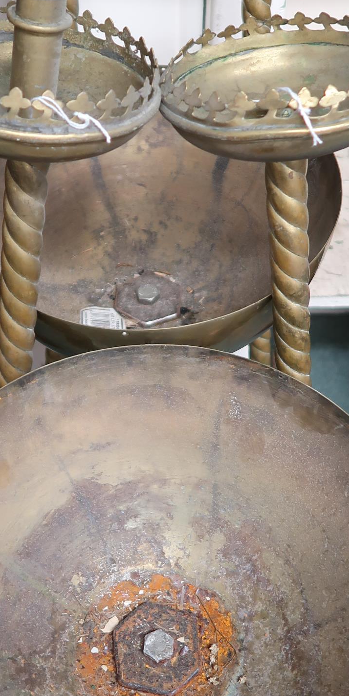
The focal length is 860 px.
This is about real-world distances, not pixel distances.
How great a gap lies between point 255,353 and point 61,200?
0.39m

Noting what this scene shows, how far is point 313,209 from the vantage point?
1.02m

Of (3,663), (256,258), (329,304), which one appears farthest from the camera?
(329,304)

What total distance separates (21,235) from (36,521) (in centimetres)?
28

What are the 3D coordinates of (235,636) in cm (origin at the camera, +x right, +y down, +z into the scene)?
(6, 28, 83)

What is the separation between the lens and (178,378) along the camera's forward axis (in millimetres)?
885

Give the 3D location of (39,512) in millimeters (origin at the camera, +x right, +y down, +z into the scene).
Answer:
(-135, 165, 856)

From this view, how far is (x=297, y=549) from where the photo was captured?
2.75 ft

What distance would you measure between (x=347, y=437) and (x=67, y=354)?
1.10 feet

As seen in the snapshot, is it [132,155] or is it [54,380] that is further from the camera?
[132,155]

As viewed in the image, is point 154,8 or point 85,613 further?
point 154,8

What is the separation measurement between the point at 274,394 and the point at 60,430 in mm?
220

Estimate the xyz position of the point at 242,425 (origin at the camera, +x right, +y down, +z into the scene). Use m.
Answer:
(0.07, 0.08, 0.88)

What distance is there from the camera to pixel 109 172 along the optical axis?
1110 millimetres

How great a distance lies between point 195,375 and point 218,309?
0.18m

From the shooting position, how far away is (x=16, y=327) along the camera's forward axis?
0.85 meters

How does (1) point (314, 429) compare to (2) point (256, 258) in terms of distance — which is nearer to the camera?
(1) point (314, 429)

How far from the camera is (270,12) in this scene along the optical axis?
99 cm

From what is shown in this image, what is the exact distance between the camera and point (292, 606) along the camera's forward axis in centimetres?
82

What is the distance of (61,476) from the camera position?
872mm

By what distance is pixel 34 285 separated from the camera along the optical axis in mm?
839

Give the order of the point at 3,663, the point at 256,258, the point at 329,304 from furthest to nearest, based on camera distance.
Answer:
the point at 329,304 > the point at 256,258 > the point at 3,663

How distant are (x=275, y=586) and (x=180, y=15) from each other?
726mm
